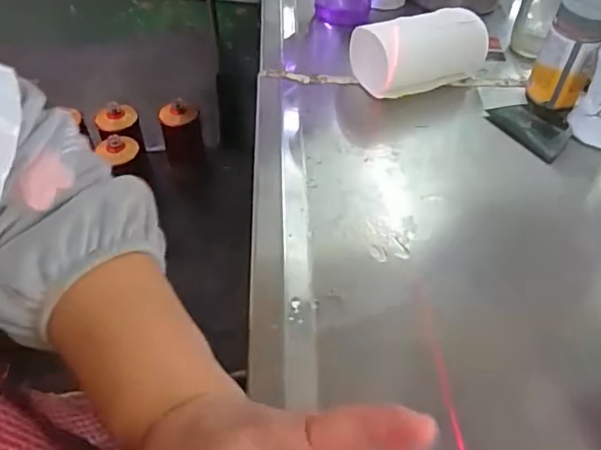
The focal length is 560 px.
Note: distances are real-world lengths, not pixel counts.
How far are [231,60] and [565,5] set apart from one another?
1.491m

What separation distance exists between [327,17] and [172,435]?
56.8 centimetres

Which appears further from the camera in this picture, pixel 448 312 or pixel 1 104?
pixel 448 312

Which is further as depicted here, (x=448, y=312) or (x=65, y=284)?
(x=448, y=312)

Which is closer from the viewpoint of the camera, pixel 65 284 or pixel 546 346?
pixel 65 284

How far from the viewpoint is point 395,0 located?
728 mm

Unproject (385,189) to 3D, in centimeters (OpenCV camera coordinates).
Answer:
(7.4, -3.3, 47.7)

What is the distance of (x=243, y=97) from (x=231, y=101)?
6.0 cm

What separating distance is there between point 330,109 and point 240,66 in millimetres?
1343

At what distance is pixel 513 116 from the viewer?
0.542 metres

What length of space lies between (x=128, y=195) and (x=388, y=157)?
10.39 inches

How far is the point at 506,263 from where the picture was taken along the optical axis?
713 millimetres

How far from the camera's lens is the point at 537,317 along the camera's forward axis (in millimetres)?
713

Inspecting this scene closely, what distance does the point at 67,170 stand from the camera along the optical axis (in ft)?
0.992

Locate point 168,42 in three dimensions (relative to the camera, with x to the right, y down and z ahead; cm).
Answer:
(-43.8, -61.8, 182.2)

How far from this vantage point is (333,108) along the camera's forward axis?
0.592m

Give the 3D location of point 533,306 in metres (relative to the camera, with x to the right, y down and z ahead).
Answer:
(0.298, 0.101, 0.712)

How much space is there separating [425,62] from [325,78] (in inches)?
4.54

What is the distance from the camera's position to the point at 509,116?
54.1cm

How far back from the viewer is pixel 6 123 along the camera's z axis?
0.945 ft

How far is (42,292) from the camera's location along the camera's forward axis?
282 millimetres
